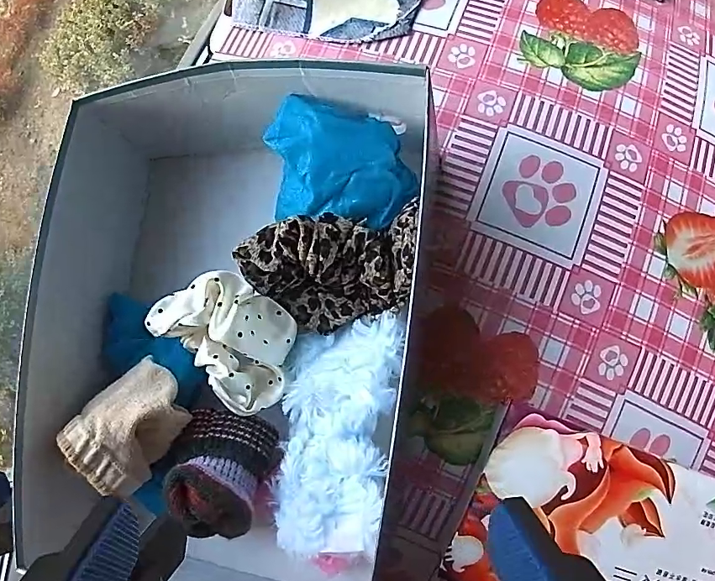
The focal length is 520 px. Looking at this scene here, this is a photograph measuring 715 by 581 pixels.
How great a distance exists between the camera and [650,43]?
0.296 metres

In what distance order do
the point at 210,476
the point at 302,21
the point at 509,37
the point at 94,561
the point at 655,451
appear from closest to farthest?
the point at 94,561, the point at 210,476, the point at 655,451, the point at 509,37, the point at 302,21

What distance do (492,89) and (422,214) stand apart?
0.155m

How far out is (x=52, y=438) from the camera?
10.01 inches

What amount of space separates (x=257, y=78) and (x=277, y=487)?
8.33 inches

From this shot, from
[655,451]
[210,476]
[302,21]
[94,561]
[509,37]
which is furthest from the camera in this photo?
[302,21]

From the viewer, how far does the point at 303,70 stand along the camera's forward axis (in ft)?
0.783

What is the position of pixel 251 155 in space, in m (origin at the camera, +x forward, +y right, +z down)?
(0.333, -0.069, -0.091)

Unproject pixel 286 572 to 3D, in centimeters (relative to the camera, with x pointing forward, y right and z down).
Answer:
(28.3, -4.2, 17.3)

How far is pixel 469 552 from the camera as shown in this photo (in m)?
0.211

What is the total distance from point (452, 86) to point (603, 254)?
14.2cm

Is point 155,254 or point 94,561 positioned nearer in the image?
point 94,561

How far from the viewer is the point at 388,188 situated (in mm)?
270

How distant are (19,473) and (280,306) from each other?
0.175 metres

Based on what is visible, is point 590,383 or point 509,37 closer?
point 590,383

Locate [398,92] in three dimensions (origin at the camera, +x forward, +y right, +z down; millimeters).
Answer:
(244, 21, -98)

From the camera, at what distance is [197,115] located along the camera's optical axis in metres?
0.290

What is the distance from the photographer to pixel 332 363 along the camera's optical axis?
0.873ft

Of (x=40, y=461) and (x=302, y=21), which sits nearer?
(x=40, y=461)

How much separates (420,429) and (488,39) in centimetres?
26.0

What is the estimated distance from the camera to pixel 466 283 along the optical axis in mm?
299

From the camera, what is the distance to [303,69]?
0.239 metres

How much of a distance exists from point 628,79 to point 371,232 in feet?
0.704
